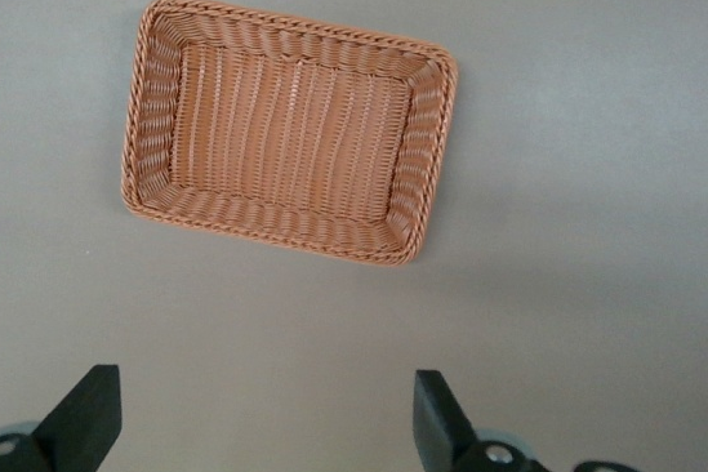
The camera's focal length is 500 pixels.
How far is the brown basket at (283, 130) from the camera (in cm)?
54.6
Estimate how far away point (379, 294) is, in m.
0.631
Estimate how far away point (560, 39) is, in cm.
57.3
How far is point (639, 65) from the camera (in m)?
0.574
